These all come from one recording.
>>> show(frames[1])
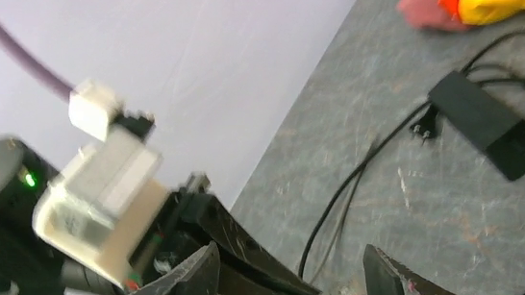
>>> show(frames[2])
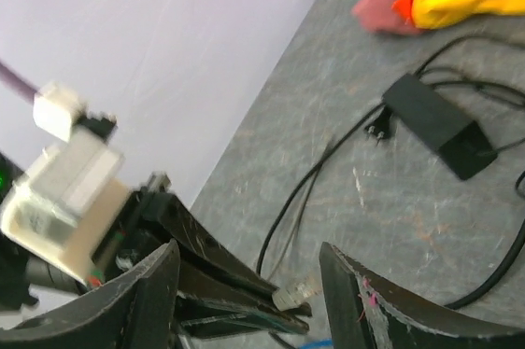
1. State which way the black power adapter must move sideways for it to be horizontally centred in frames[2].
Left.
